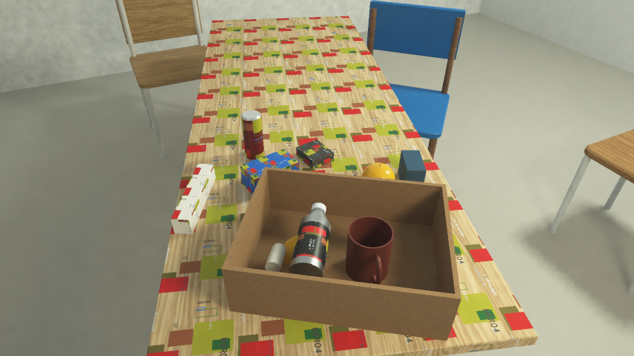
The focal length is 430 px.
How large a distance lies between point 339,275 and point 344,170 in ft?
1.19

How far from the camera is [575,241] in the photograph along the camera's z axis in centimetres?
194.8

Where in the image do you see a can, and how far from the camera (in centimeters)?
[252, 134], 114.3 centimeters

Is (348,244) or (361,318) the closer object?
(361,318)

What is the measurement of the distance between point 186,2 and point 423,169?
192.2 centimetres

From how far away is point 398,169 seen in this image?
1149mm

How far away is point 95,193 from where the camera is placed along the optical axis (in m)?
2.19

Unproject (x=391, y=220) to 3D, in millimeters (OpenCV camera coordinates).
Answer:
(173, 98, 1001)

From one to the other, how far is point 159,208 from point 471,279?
1.64 metres

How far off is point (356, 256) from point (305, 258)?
11.5 cm

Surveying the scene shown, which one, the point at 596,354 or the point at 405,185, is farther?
the point at 596,354

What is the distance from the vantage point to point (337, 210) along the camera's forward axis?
39.72 inches

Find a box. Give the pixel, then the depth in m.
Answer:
(193, 199), 0.997 m

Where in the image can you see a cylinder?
(276,258)

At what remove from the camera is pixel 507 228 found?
2010mm

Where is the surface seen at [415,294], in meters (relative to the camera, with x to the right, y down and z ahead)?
(0.160, 0.191, 0.704)

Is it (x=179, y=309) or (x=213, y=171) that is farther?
(x=213, y=171)

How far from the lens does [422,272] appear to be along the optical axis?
0.89m

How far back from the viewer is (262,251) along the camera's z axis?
0.93 metres

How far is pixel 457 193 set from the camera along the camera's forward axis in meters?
2.21
